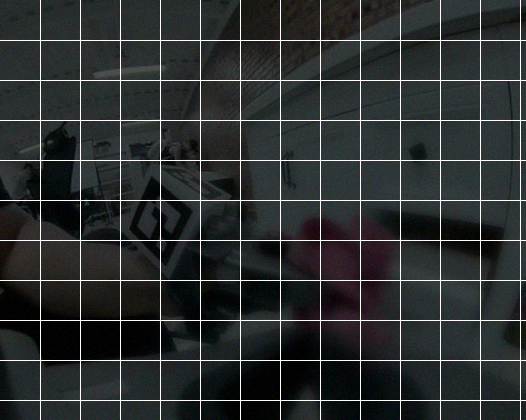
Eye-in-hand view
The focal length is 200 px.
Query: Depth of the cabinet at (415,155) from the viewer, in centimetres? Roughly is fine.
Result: 29
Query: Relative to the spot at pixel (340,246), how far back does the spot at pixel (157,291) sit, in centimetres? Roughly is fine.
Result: 3
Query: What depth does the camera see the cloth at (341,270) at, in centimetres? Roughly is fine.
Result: 13
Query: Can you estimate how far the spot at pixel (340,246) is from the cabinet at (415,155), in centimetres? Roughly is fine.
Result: 28
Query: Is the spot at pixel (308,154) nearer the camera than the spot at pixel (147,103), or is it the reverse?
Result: spot at pixel (308,154)
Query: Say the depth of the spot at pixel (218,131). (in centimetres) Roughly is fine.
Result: 308
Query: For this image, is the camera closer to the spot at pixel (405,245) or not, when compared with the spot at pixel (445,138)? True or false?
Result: False
